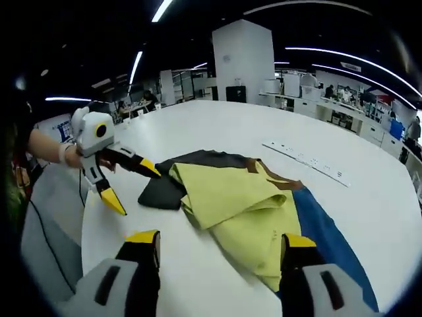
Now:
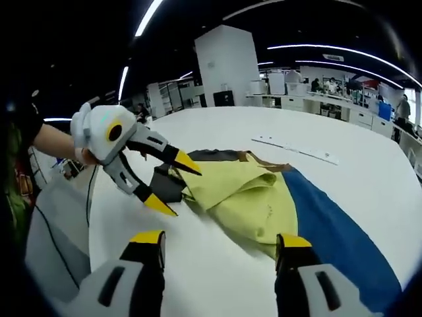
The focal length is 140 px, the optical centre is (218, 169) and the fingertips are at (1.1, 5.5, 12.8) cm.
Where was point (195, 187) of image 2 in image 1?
[195, 199]
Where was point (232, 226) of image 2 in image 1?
[232, 251]
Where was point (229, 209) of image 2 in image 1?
[231, 231]
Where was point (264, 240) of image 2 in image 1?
[264, 272]
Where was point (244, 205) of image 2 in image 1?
[248, 227]
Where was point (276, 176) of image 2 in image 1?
[286, 196]
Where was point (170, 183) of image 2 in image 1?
[170, 187]
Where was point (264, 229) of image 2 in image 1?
[266, 259]
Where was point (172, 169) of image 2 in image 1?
[173, 170]
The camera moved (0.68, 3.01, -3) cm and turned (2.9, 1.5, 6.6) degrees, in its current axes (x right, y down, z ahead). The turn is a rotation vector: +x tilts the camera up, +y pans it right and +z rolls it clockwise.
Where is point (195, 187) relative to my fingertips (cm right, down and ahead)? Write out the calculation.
Same point in image 1: (195, 199)
Lens distortion: small
Corrected for the turn = (195, 199) rotated by (-2.9, -1.5, -6.6) degrees = (195, 209)
Disparity in y = 209 − 187 = 22 px
Pixels from centre = 209 − 169 = 40 px
Depth = (focal length × move down − pixels from centre × move ahead) ÷ disparity = (140 × 3.01 − 40 × (-3)) ÷ 22 = (421.4 − (-120)) ÷ 22 = 541.4 ÷ 22 = 24.6 cm
Right of the camera = (x − centre x) × depth ÷ focal length = (195 − 218) × 24.6 ÷ 140 = -4.0 cm
Down from the camera = (y − centre y) × depth ÷ focal length = (187 − 169) × 24.6 ÷ 140 = 3.2 cm
Offset = (right, down, depth) − fingertips = (-4.0, 3.2, 24.6) − (1.1, 5.5, 12.8) = (-5.1, -2.3, 11.8) cm
Would the fingertips close on that exact spot? no
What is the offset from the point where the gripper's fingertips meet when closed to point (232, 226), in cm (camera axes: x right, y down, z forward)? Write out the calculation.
Same point in image 1: (232, 251)
Lens distortion: too large to triangulate
Depth by eye ≈ 17.9 cm
Right of the camera ≈ 1.9 cm
Down from the camera ≈ 7.8 cm
Offset = (right, down, depth) − fingertips = (1.9, 7.8, 17.9) − (1.1, 5.5, 12.8) = (0.8, 2.3, 5.1) cm
Would the fingertips close on that exact spot? no
